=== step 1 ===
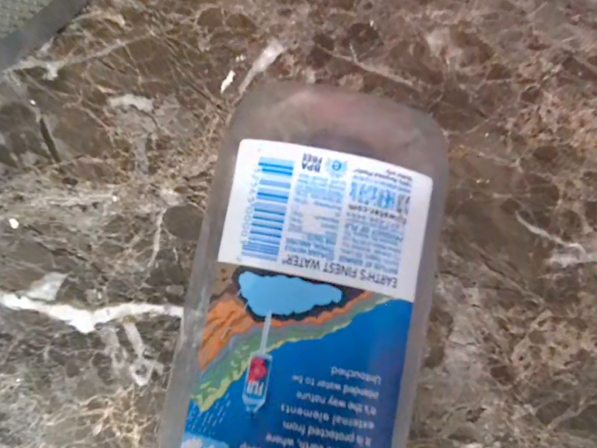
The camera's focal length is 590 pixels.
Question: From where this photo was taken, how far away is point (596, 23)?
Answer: Point (596, 23) sits about 23.2 cm away.

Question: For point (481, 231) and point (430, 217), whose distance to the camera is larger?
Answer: Point (481, 231) is further away.

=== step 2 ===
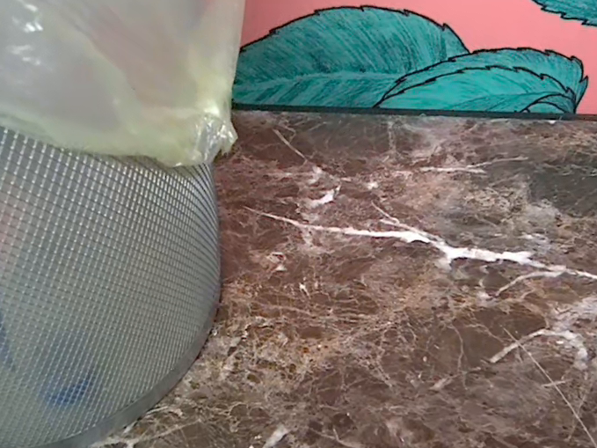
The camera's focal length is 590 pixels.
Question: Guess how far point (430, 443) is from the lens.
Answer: Point (430, 443) sits about 30.7 cm away.

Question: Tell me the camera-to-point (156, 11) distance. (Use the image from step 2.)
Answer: Point (156, 11) sits about 18.1 cm away.

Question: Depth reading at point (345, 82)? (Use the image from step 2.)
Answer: 53.9 cm or so.

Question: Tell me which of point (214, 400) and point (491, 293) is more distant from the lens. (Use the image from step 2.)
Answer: Looks like point (491, 293).

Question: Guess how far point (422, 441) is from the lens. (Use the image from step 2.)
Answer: About 30.8 cm.

